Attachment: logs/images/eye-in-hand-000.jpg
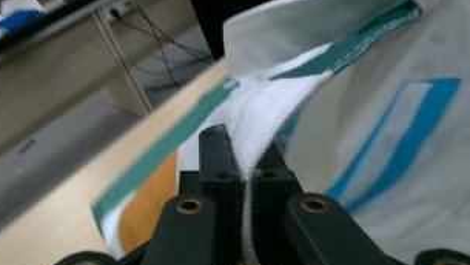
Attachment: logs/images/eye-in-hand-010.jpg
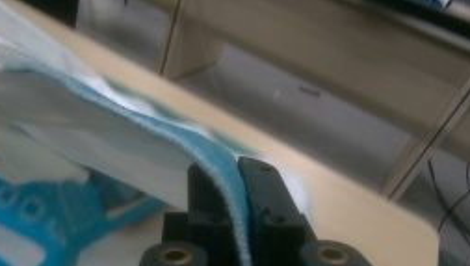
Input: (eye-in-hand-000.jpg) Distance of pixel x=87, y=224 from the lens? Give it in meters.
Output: 0.42
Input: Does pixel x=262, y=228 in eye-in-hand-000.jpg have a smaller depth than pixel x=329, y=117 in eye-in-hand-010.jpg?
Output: yes
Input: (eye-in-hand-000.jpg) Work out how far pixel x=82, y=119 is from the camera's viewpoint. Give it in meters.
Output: 2.36
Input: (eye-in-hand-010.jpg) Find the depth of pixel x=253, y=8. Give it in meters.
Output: 1.77
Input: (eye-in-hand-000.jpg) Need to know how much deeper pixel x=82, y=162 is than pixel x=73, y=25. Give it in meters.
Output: 0.38
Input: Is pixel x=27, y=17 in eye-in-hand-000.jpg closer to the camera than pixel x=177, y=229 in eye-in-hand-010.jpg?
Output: no
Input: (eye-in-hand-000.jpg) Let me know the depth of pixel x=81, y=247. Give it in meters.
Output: 0.39
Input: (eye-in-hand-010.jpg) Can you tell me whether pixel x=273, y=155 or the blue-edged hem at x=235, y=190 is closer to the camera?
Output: blue-edged hem at x=235, y=190
